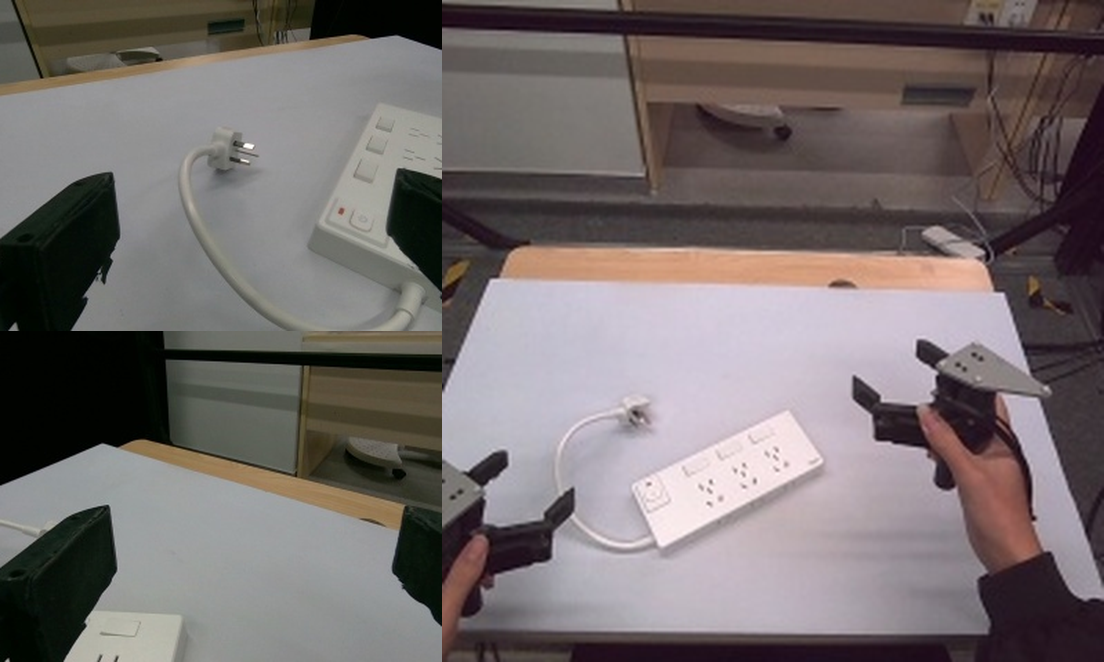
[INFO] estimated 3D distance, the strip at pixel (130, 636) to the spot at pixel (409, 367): 0.90 m
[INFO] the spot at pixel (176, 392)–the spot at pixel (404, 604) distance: 1.67 m
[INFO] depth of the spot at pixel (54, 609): 0.07 m
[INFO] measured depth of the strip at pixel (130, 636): 0.23 m
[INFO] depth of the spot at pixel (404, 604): 0.27 m
